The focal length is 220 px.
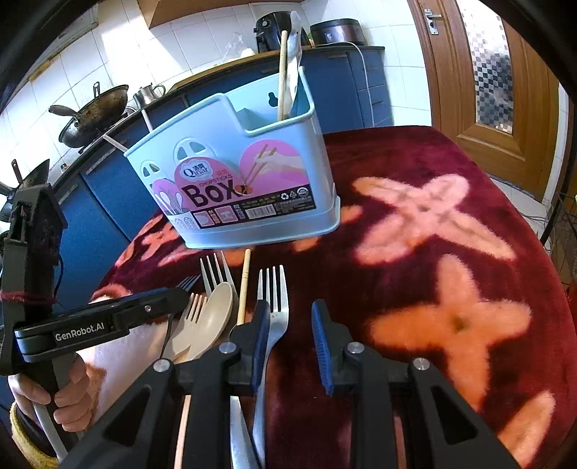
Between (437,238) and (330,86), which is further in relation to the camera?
(330,86)

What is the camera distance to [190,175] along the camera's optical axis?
16.8 centimetres

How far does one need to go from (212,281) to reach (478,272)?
0.214 metres

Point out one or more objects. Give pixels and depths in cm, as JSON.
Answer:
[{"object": "pale plastic fork", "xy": [195, 306], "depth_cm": 16.7}, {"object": "chopstick", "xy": [245, 285], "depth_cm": 16.7}, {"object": "wooden stick", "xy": [283, 72], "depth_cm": 13.8}]

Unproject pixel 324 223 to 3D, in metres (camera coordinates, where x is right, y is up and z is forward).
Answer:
(0.032, 0.024, 0.194)

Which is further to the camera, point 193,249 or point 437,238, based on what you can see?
point 193,249

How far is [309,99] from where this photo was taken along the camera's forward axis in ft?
0.470

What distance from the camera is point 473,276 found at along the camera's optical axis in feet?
0.366

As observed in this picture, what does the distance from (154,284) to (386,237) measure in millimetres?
242

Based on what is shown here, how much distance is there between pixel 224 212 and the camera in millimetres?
197

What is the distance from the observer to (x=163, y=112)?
477 mm

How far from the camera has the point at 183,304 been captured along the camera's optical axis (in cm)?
16.3

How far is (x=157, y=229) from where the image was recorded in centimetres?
33.1

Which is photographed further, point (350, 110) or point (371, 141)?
point (350, 110)

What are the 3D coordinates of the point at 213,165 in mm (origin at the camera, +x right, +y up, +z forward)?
(-60, 67, 159)

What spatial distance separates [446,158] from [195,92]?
0.676 metres

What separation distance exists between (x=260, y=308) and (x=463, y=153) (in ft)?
1.101

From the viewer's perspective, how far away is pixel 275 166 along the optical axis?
157mm
